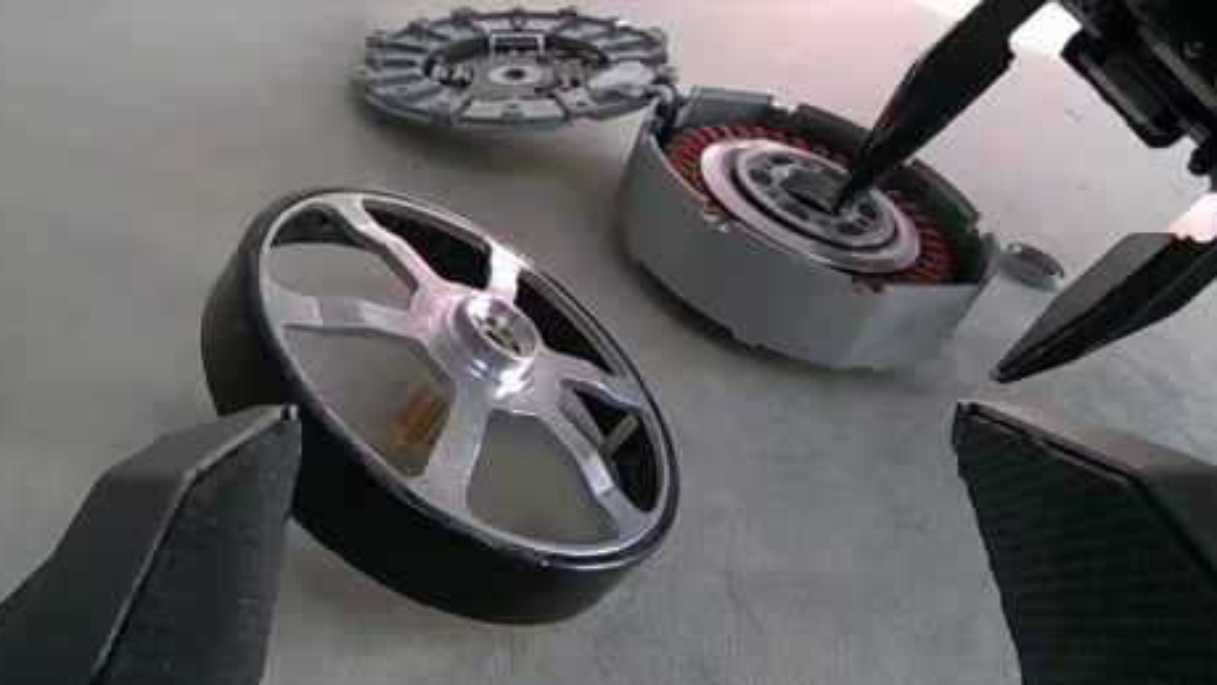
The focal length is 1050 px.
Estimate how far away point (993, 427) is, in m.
0.097
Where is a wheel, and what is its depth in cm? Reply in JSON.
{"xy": [416, 485], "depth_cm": 13.8}
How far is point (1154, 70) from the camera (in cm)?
23.5
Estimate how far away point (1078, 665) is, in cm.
8.1
